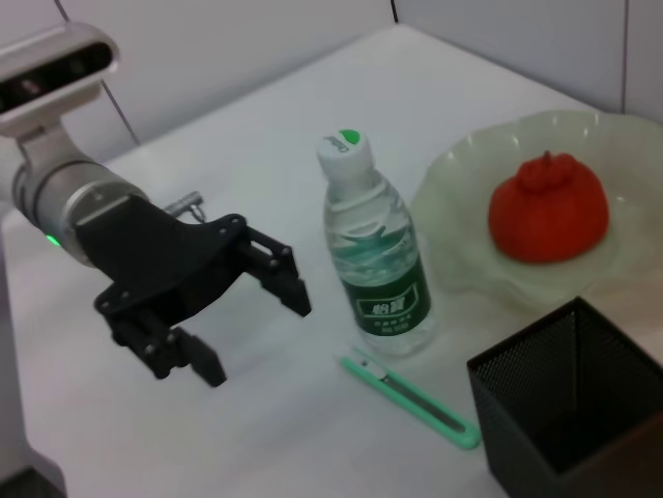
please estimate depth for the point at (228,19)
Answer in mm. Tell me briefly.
In this image, the depth of the point at (228,19) is roughly 828 mm.
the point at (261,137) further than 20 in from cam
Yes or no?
yes
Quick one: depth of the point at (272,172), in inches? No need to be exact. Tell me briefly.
Along the camera's viewing axis, the point at (272,172) is 28 in out.
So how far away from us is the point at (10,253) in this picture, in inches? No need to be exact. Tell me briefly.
Along the camera's viewing axis, the point at (10,253) is 29 in out.
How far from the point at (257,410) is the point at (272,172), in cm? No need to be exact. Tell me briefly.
distance from the point at (272,172) to the point at (257,410) is roughly 32 cm
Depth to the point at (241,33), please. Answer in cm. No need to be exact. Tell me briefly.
The estimated depth of the point at (241,33) from the camera is 85 cm.
